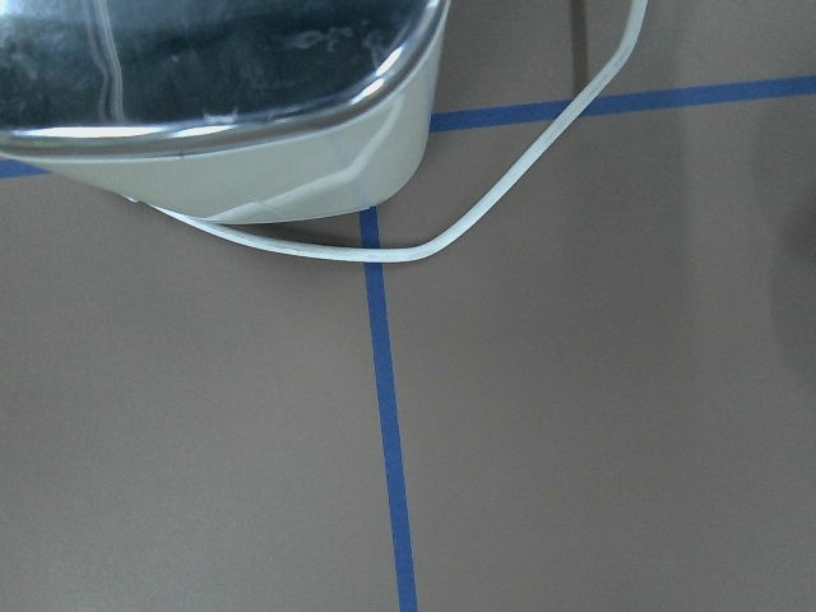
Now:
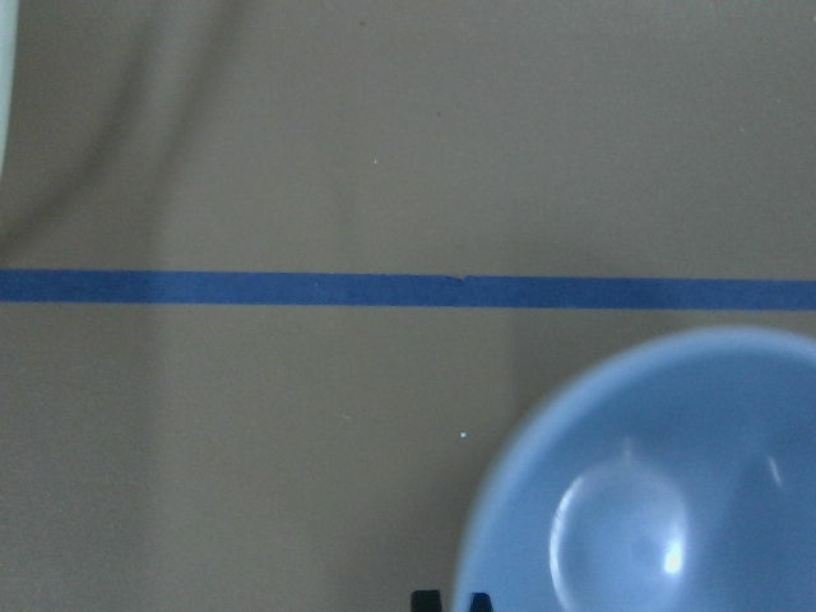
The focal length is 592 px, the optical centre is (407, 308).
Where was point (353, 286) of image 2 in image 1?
[785, 86]
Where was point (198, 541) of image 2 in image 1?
[716, 235]
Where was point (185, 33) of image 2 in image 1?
out of view
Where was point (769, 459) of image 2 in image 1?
out of view
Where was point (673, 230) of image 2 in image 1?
out of view
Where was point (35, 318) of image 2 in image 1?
[619, 122]
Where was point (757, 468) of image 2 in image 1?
out of view
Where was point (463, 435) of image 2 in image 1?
out of view
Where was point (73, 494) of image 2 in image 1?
[647, 215]
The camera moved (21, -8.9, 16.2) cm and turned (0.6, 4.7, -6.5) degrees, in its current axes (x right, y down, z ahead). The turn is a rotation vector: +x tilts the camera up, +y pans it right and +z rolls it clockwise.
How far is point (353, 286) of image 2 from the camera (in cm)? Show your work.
Match in image 1: (785, 86)
Lens distortion: small
Without the rotation = (785, 86) rotated by (-0.6, -4.7, 6.5) degrees = (740, 143)
Parallax in x = 740 - 353 = 387 px
Pixels from centre = 740 - 407 = 333 px
Depth = (focal length × move right - pixels from centre × move ahead) / parallax = (592 × 21 - 333 × 16.2) / 387 = (12432 - 5394.6) / 387 = 7037.4 / 387 = 18.2 cm
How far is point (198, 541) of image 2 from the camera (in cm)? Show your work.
Match in image 1: (716, 235)
Lens distortion: small
Without the rotation = (716, 235) rotated by (-0.6, -4.7, 6.5) degrees = (662, 275)
Parallax in x = 662 - 198 = 464 px
Pixels from centre = 662 - 407 = 255 px
Depth = (focal length × move right - pixels from centre × move ahead) / parallax = (592 × 21 - 255 × 16.2) / 464 = (12432 - 4131) / 464 = 8301 / 464 = 17.9 cm
